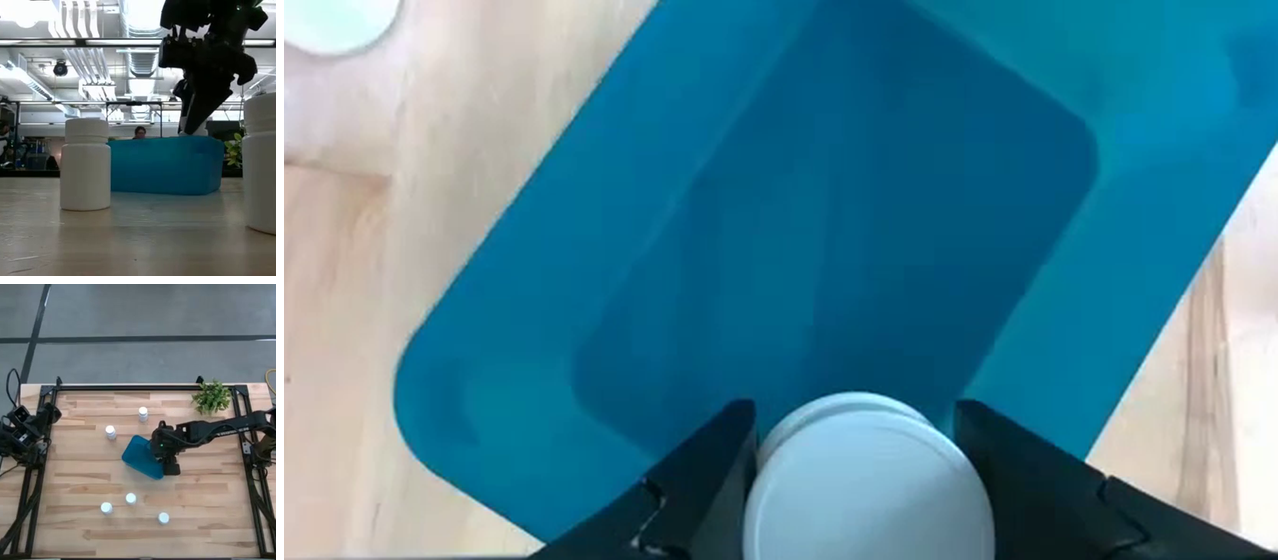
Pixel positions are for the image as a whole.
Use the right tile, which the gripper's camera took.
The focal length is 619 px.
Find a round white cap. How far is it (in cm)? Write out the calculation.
Pixel: (783, 532)
Endpoints: (744, 532), (994, 532)
Apparent size = 994 − 744 = 250 px
Physical size ≈ 3.3 cm
Depth = focal length × physical size / apparent size = 619 × 3.3 / 250 = 8.2 cm
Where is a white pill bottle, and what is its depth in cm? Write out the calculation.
Pixel: (867, 532)
Endpoints: (744, 532), (994, 532)
Apparent size = 994 − 744 = 250 px
Physical size ≈ 3.3 cm
Depth = focal length × physical size / apparent size = 619 × 3.3 / 250 = 8.2 cm
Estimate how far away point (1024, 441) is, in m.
0.089
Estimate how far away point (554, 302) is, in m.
0.168
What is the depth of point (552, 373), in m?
0.180
